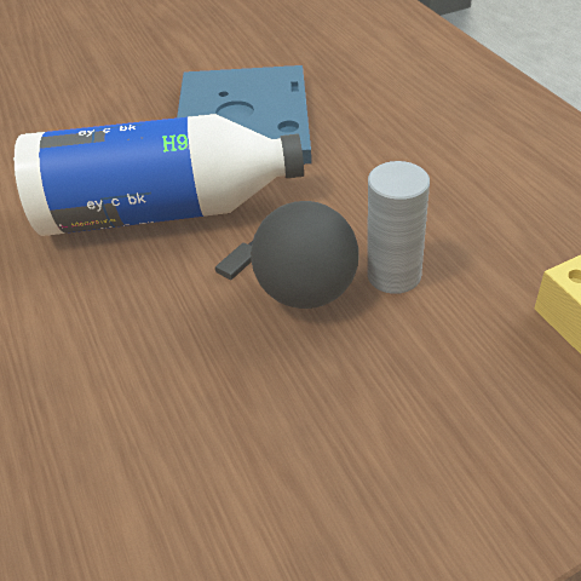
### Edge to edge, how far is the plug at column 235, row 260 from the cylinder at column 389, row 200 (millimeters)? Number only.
74

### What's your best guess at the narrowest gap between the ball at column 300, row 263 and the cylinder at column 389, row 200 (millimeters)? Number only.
7

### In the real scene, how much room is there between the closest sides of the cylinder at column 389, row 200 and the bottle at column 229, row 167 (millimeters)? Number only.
76

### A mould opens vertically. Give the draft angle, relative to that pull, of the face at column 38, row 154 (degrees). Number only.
69

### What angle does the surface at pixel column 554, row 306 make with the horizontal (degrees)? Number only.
90

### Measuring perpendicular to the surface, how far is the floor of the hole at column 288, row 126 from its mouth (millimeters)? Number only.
5

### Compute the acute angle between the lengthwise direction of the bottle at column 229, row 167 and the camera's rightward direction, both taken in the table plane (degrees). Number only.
7

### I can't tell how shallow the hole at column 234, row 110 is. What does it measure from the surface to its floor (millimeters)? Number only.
4

